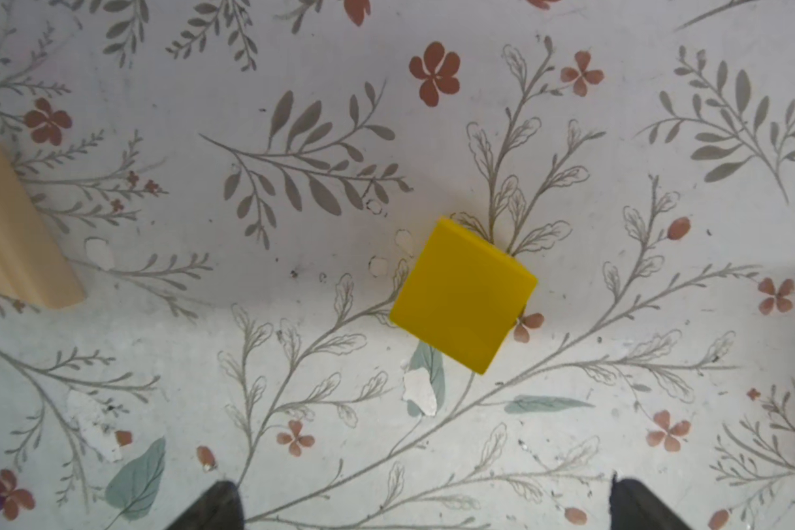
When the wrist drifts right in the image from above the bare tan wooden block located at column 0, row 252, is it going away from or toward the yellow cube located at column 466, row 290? toward
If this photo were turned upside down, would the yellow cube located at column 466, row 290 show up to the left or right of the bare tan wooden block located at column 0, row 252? left
